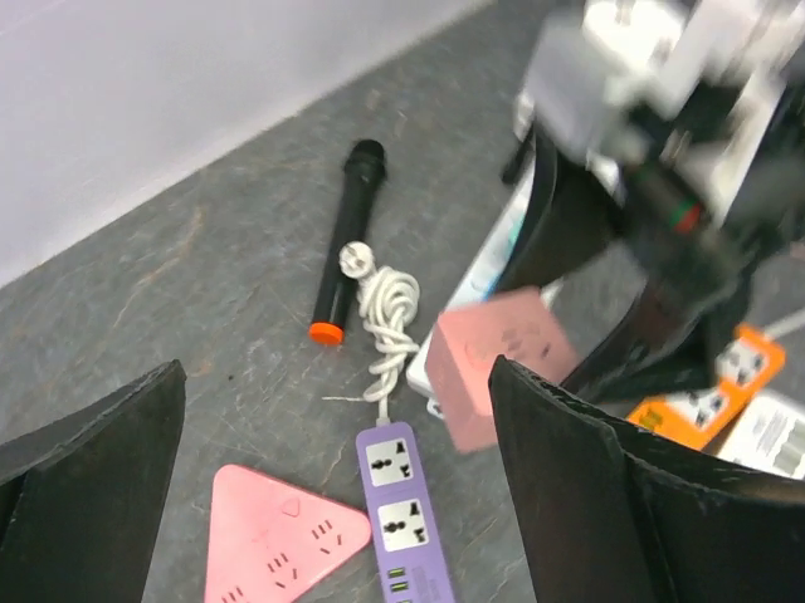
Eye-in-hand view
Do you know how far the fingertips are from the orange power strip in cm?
37.8 centimetres

